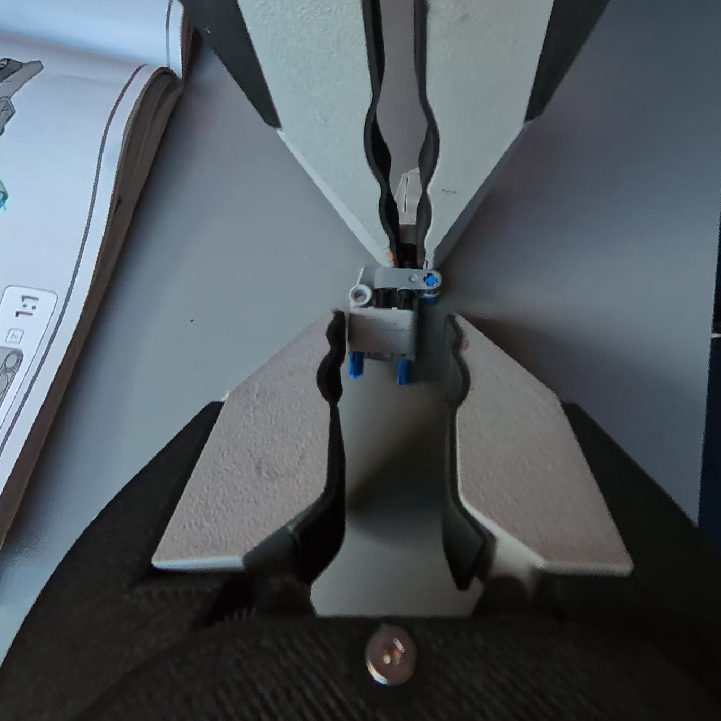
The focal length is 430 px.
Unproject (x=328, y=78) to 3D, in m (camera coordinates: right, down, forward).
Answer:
(-0.006, -0.063, 0.095)

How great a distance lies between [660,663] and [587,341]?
127mm

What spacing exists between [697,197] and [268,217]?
0.598ft

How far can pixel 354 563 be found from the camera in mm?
138

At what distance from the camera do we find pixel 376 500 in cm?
14.3

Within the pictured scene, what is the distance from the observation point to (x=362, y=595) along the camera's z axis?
136 mm

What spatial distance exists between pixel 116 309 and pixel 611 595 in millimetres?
164

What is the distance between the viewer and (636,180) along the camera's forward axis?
0.571 feet

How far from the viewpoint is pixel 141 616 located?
6.0 cm

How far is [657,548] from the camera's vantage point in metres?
0.06

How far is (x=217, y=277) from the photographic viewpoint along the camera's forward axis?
0.529 ft

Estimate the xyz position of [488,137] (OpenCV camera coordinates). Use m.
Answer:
(0.031, -0.054, 0.100)

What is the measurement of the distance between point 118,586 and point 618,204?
0.20 metres

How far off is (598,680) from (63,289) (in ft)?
0.56

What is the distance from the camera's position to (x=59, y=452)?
0.479 ft

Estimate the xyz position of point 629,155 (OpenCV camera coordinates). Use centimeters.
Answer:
(11.9, -9.1, 17.7)

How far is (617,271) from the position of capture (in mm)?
164
